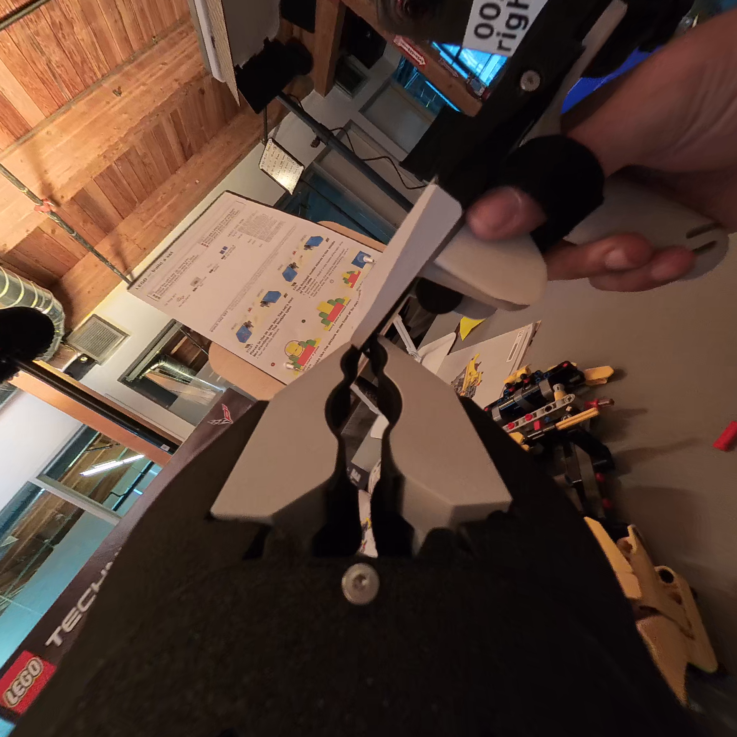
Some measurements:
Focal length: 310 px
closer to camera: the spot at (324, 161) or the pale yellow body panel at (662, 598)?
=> I'd say the pale yellow body panel at (662, 598).
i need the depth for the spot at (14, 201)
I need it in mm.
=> Depth: 2201 mm.
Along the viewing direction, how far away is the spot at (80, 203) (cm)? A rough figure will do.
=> It's roughly 291 cm from the lens.
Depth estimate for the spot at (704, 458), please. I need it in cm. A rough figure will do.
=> Somewhere near 15 cm.
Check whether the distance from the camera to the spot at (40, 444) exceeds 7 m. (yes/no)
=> no
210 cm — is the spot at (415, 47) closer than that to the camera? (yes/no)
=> no
